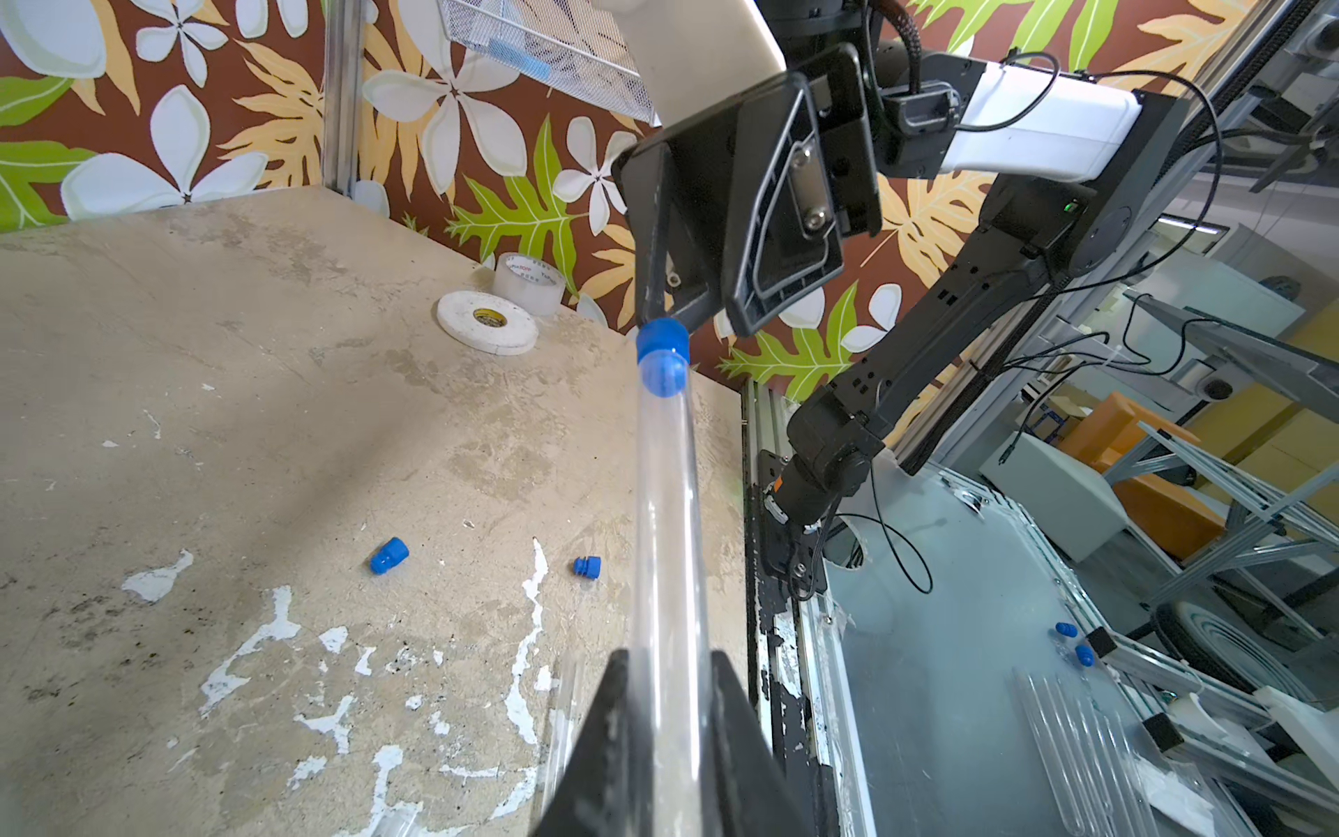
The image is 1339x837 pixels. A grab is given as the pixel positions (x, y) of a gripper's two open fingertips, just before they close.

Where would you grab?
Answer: [[370, 547], [406, 579]]

